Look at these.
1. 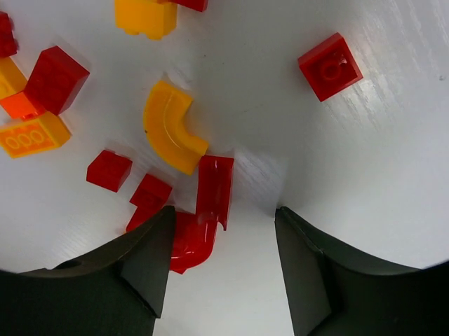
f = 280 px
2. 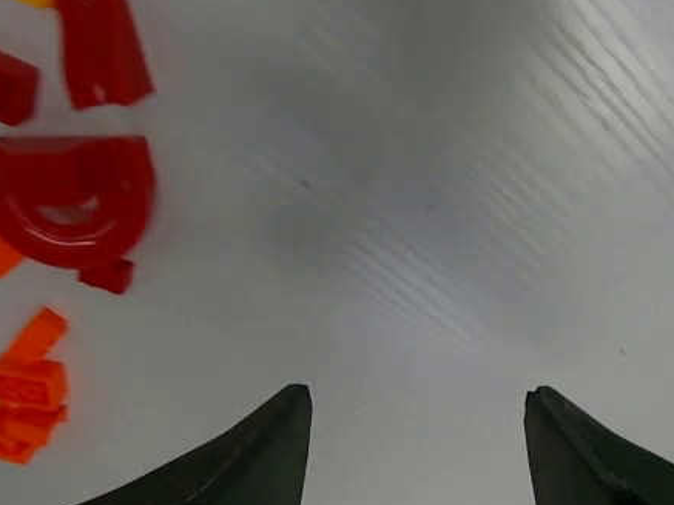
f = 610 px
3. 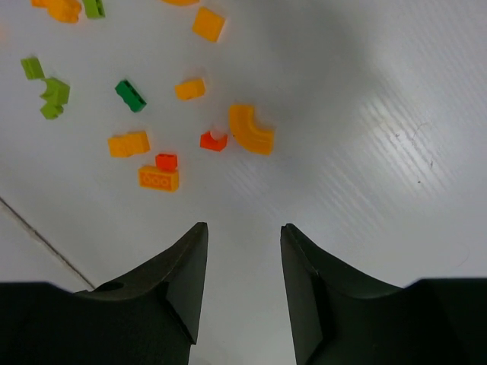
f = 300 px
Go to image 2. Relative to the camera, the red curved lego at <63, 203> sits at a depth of 182 mm.
